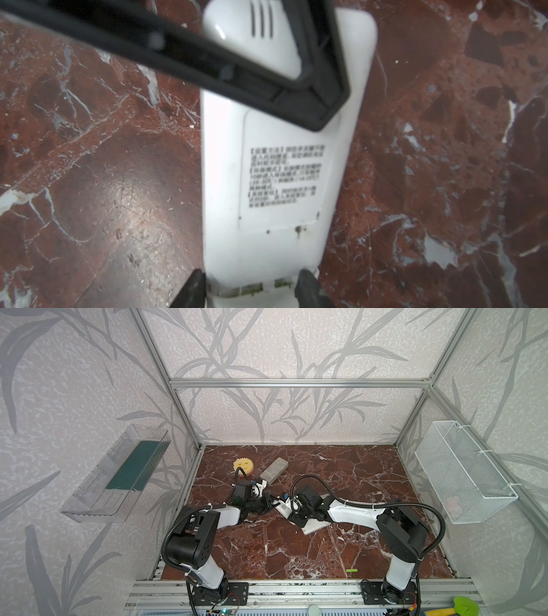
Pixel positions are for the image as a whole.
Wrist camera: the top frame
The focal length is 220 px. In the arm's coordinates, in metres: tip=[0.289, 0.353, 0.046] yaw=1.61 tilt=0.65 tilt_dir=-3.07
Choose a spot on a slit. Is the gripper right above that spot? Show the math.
Slit: at (251, 290)
Going straight down, the gripper lands at: (246, 279)
Offset right in the image: about 0.002 m
Offset up in the image: about -0.002 m
Image right, in the arm's axes = (cos(yaw), sin(yaw)) = (cos(1.61), sin(1.61)) = (-0.039, 0.999)
Image up, in the arm's axes = (-sin(yaw), cos(yaw)) = (-0.999, -0.039)
Move = offset right * image right + offset up * image up = 0.002 * (-0.039, 0.999) + (-0.002) * (-0.999, -0.039) = (0.002, 0.002) m
New position = tip + move = (0.289, 0.353) + (0.002, 0.002) = (0.291, 0.355) m
Length of the move = sqrt(0.002^2 + 0.002^2) = 0.003 m
Lined up (within 0.02 m)? 0.003 < 0.02, so yes
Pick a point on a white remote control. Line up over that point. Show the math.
White remote control: at (275, 178)
Going straight down, the gripper lands at: (246, 279)
Offset right in the image: about 0.011 m
Offset up in the image: about 0.039 m
Image right, in the arm's axes = (cos(yaw), sin(yaw)) = (cos(1.61), sin(1.61)) = (-0.039, 0.999)
Image up, in the arm's axes = (-sin(yaw), cos(yaw)) = (-0.999, -0.039)
Move = offset right * image right + offset up * image up = 0.011 * (-0.039, 0.999) + 0.039 * (-0.999, -0.039) = (-0.039, 0.009) m
New position = tip + move = (0.289, 0.353) + (-0.039, 0.009) = (0.250, 0.362) m
Length of the move = sqrt((-0.039)^2 + 0.009^2) = 0.040 m
Lined up before moving (within 0.02 m)? 0.040 >= 0.02, so no
